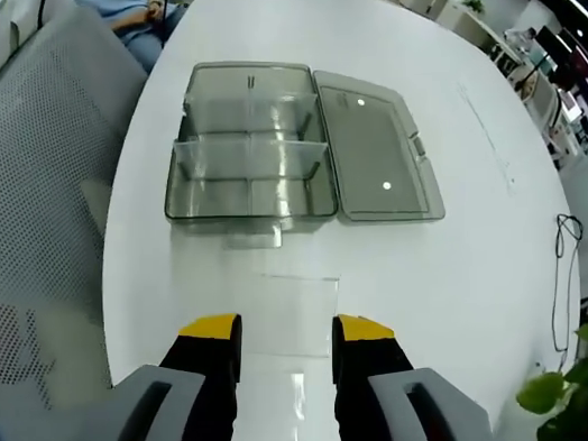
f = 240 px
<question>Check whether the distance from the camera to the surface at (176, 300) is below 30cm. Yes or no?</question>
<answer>yes</answer>
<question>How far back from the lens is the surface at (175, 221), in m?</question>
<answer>0.135</answer>
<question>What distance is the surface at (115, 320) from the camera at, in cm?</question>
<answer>14.3</answer>
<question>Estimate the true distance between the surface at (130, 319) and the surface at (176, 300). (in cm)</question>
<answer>4.7</answer>
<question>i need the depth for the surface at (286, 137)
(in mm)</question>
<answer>224</answer>
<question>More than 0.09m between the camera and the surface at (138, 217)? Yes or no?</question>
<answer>yes</answer>
